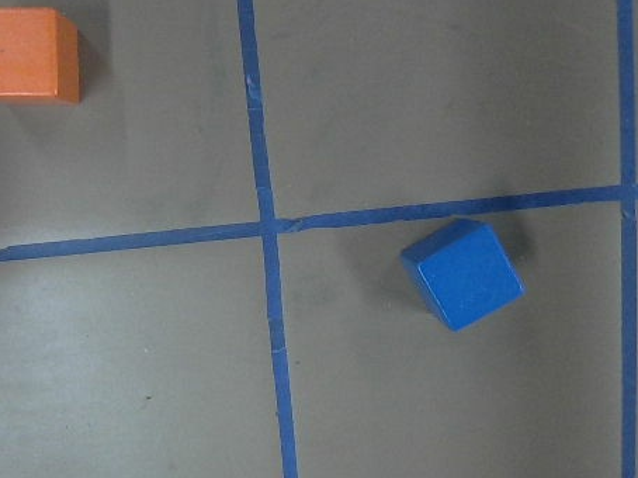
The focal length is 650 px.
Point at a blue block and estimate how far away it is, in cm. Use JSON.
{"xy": [463, 273], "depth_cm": 38.5}
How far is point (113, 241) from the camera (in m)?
0.436
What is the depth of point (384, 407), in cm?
45.3
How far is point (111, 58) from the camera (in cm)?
41.7
